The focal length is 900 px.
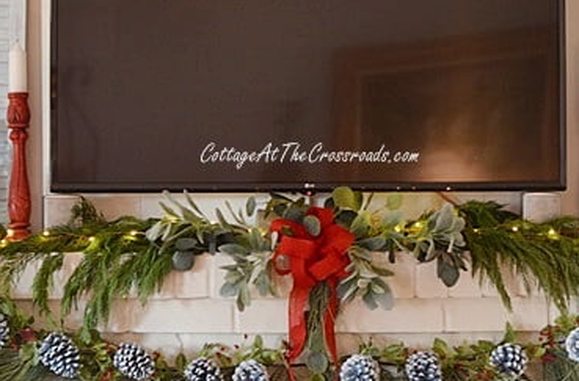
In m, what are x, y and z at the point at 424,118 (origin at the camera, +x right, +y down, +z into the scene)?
(0.27, -0.15, 1.83)

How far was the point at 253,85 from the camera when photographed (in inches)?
72.3

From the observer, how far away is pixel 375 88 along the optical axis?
1.83 metres

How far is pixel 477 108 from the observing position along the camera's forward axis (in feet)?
5.99

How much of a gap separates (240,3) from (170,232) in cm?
50

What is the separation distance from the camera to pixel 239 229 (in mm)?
1691

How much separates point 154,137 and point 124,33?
22 centimetres

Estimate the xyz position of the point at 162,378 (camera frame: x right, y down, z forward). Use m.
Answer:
(-0.24, 0.35, 1.70)

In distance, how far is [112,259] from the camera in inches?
66.4

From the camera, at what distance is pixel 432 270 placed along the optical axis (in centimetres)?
168

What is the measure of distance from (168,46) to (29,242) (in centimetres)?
48

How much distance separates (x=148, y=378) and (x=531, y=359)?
72 cm

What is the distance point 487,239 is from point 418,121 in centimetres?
29

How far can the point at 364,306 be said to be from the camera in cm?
168

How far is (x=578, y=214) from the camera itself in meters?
1.91

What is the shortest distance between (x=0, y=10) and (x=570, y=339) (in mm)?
1340

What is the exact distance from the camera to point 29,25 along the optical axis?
1.94 meters

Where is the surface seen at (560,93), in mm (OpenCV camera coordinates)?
(551, -198, 1818)
